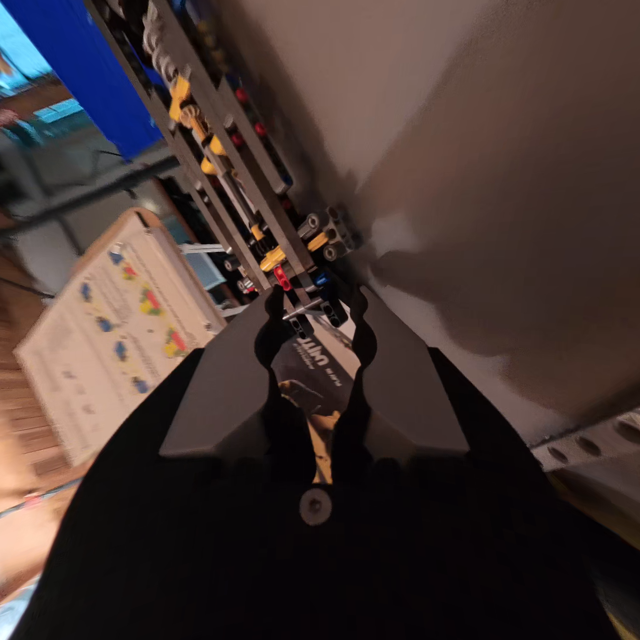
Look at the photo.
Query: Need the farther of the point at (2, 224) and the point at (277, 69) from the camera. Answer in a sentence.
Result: Between the point at (2, 224) and the point at (277, 69), the one lying at greater depth is the point at (2, 224).
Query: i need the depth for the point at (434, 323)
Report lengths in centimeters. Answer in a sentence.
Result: The estimated depth of the point at (434, 323) from the camera is 12.3cm.
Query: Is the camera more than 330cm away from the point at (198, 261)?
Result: No.
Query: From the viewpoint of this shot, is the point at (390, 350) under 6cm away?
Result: No.
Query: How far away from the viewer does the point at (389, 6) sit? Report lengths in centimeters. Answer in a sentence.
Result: From the look of it, the point at (389, 6) is 6.4cm from the camera.
